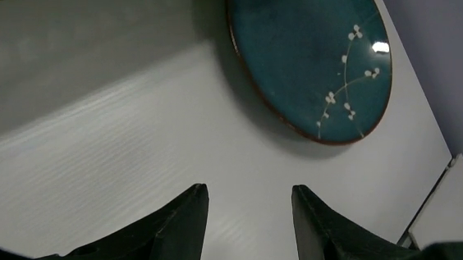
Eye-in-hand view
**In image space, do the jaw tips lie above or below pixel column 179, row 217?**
above

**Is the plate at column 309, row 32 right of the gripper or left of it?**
right

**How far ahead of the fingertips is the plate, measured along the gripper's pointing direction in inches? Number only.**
8.5

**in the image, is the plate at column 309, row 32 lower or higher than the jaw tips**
higher

